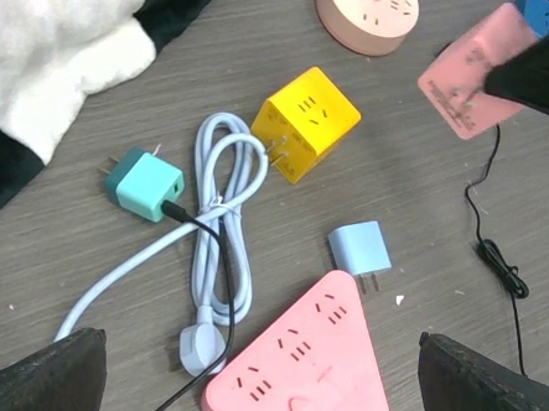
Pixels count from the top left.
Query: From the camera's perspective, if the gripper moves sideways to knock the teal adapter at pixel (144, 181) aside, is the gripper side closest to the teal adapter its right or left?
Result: left
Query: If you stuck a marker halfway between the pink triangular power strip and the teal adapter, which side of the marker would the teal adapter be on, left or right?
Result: left
